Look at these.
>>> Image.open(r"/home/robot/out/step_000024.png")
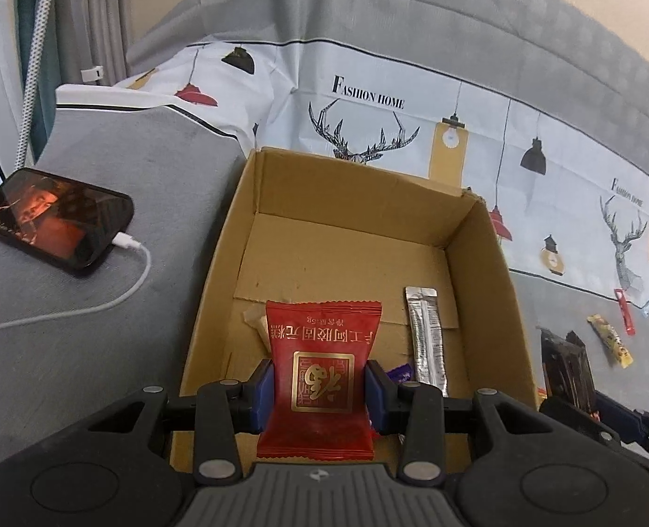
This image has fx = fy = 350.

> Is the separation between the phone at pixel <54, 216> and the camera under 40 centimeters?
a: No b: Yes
b
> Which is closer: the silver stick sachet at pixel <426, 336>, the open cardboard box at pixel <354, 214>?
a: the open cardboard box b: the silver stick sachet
b
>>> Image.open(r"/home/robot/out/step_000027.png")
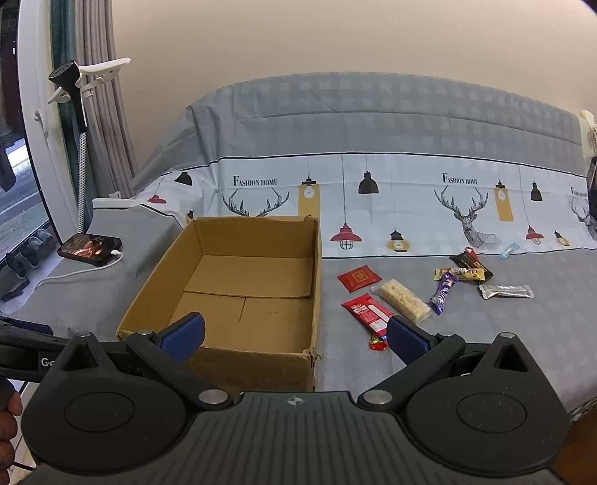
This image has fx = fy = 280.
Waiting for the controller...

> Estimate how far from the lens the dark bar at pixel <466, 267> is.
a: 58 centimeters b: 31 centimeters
a
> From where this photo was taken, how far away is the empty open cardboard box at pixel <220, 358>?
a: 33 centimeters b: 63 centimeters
a
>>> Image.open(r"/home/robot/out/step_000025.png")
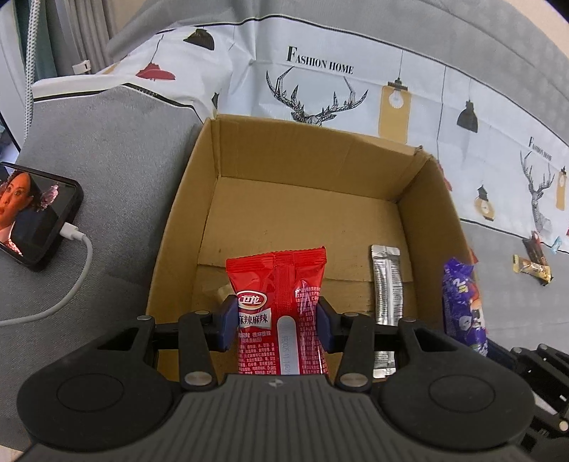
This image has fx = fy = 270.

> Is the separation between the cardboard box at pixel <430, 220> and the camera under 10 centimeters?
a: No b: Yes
a
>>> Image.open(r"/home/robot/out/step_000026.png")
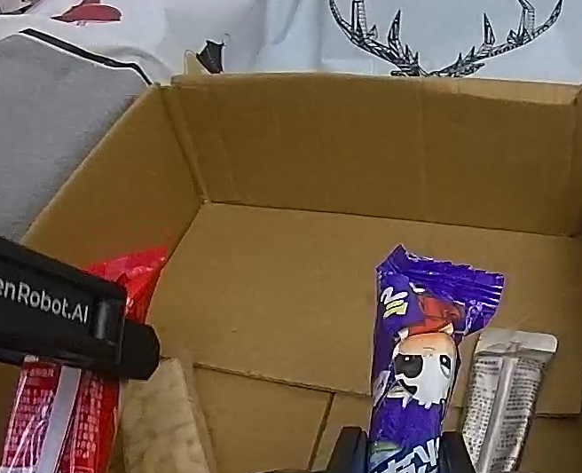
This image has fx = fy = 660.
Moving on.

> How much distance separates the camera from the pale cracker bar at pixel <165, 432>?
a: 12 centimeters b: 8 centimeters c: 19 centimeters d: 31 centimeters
d
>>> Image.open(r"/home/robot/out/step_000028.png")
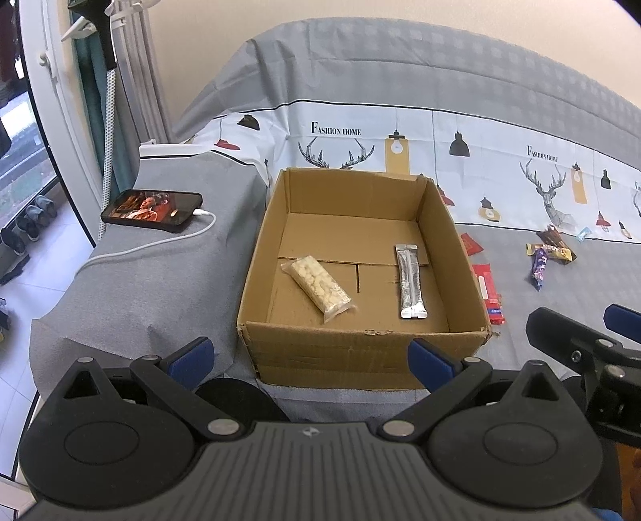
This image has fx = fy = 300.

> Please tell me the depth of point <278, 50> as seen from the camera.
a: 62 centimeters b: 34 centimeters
a
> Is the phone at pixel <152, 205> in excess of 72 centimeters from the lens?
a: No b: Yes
a
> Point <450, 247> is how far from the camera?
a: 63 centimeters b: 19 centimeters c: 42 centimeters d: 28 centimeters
c
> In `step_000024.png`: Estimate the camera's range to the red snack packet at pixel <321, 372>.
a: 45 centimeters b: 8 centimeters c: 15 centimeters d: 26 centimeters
c
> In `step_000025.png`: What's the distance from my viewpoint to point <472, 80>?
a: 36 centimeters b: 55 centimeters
a
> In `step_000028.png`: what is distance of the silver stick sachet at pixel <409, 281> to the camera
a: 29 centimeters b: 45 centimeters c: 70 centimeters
b
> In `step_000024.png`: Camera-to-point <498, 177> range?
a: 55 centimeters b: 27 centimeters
a
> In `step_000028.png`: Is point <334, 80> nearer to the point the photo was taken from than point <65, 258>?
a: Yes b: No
a
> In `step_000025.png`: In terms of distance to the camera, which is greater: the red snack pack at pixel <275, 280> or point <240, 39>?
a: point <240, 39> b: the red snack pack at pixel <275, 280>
a
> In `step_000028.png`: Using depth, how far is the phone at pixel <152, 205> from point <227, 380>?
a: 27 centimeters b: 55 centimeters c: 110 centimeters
a
